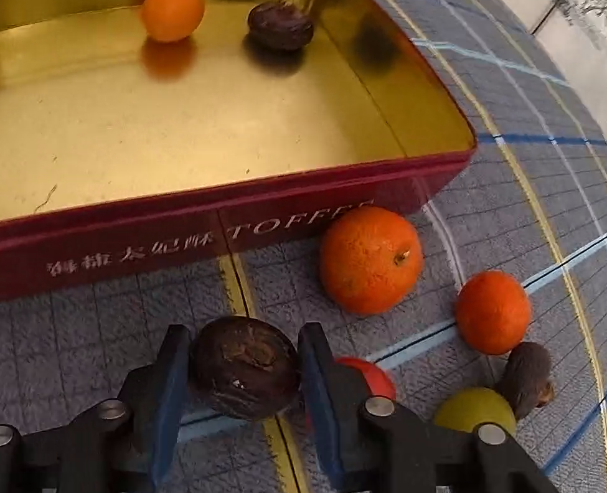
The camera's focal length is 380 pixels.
camera range to the dark fruit located at (245, 366): 100 millimeters
depth margin point (540, 334) over the tin located at (178, 230): 78 millimeters
more remote of point (93, 410) and point (93, 135): point (93, 135)
